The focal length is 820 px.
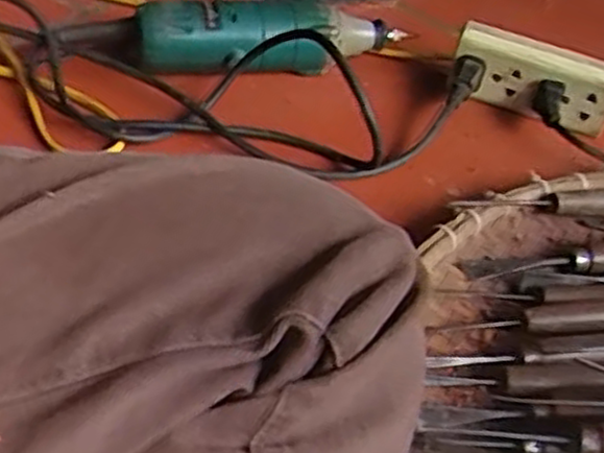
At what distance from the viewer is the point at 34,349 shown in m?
0.261

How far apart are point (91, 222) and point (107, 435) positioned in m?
0.075

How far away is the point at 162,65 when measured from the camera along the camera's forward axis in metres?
0.606

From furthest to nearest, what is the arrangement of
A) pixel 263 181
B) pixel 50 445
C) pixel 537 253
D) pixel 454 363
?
pixel 537 253, pixel 454 363, pixel 263 181, pixel 50 445

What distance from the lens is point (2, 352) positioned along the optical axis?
0.849 ft

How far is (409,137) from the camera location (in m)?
0.574

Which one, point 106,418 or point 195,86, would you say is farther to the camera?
point 195,86

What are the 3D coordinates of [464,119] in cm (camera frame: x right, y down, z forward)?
(12.4, -8.1, 62.8)

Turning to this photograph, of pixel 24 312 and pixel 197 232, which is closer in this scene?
pixel 24 312

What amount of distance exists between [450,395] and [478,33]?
1.074ft

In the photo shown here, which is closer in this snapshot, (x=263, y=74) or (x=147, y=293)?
(x=147, y=293)

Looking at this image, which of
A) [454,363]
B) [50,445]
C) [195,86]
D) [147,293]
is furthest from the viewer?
[195,86]

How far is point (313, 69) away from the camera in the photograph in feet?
2.089

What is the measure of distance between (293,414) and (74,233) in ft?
0.318

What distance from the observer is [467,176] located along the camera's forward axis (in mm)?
585

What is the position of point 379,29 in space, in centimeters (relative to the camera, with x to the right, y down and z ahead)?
(6.2, -15.7, 66.1)

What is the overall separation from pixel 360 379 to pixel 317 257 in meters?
0.046

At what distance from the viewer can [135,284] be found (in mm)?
277

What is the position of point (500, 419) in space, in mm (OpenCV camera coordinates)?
(99, 96, 412)

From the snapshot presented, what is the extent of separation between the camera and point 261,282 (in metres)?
0.287

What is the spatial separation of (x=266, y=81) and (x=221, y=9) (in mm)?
72

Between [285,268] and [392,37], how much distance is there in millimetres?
424

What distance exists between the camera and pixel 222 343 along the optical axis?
0.267 metres
